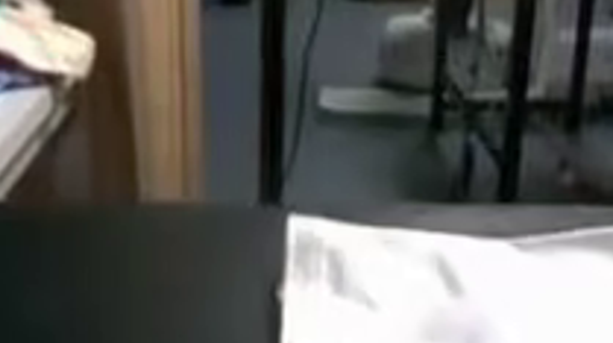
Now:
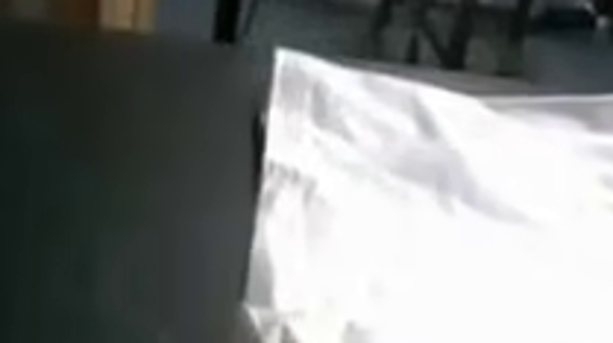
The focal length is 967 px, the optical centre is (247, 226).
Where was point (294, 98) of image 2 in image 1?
[310, 268]
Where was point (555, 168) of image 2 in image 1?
[595, 308]
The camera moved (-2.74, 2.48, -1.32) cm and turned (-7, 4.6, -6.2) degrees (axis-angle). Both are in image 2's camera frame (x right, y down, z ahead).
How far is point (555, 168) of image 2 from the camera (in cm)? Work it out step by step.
Same point in image 1: (595, 308)
Lens distortion: small
Without the rotation = (595, 308) rotated by (7, -4.6, 6.2) degrees = (504, 221)
Parallax in y = 221 - 168 = 53 px
Pixels from centre = 221 - 226 = -5 px
Depth = (focal length × move down - pixels from centre × move ahead) / parallax = (967 × 2.48 - (-5) × (-1.32)) / 53 = (2398.16 - 6.6) / 53 = 2391.56 / 53 = 45.1 cm
